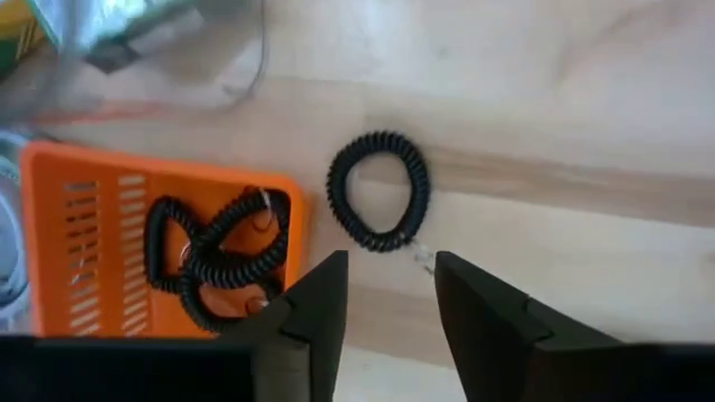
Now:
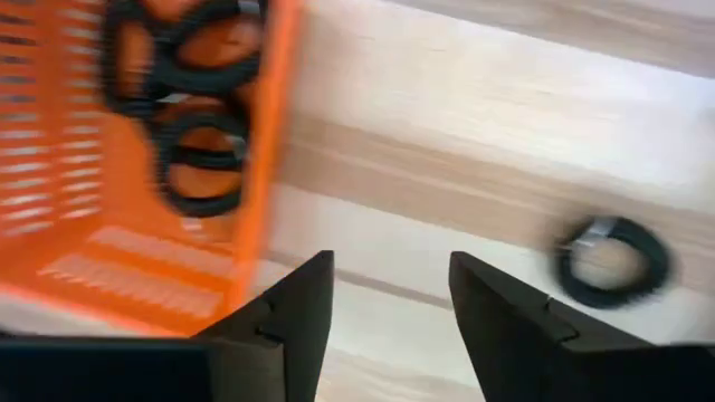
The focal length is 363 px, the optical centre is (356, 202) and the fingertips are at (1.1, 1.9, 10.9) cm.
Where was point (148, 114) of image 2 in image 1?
[190, 288]
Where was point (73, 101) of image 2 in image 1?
[129, 281]
